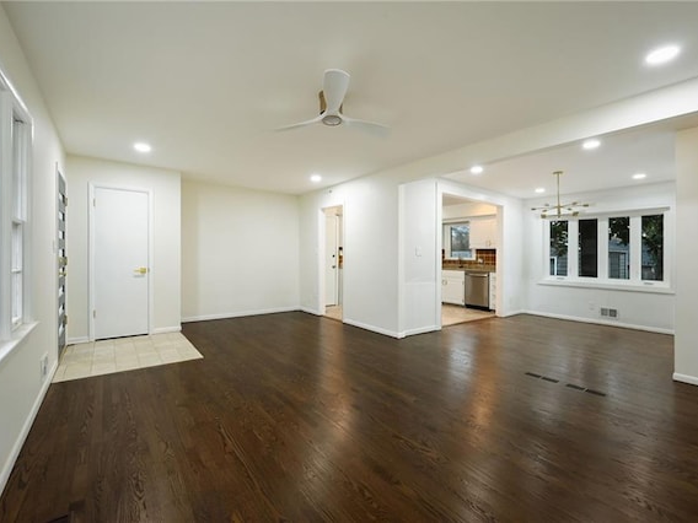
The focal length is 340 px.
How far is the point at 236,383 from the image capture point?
3.28 m

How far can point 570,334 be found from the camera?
5.14m

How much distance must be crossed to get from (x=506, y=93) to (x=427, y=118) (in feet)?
2.36

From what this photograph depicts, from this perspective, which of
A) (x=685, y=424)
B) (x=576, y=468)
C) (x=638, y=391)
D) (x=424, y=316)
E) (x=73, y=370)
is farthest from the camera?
(x=424, y=316)

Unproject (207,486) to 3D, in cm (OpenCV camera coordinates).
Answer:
(-75, 120, 183)

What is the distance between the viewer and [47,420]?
2.58 metres

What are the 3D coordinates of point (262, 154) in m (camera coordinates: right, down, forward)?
(-1.08, -1.36, 4.33)

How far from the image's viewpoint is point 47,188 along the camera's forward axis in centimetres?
316

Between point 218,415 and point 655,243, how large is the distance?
7.03 m

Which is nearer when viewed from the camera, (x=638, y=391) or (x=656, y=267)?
(x=638, y=391)

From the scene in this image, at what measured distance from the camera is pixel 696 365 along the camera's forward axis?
3070 millimetres

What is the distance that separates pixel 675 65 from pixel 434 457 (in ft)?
9.84

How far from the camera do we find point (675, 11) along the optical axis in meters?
1.71

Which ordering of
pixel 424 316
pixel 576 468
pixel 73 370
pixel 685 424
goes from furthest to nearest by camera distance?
pixel 424 316 → pixel 73 370 → pixel 685 424 → pixel 576 468

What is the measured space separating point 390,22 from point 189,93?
5.73ft

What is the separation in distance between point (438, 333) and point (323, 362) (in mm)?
2176

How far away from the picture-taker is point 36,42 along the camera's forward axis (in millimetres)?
2174

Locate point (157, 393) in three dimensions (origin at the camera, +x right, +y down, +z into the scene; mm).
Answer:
(-1678, 1166, 3061)

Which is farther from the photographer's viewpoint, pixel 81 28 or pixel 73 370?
pixel 73 370

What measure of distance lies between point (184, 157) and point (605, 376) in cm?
555

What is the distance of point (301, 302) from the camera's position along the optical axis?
290 inches

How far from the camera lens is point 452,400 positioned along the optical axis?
283cm

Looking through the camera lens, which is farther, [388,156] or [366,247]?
[366,247]
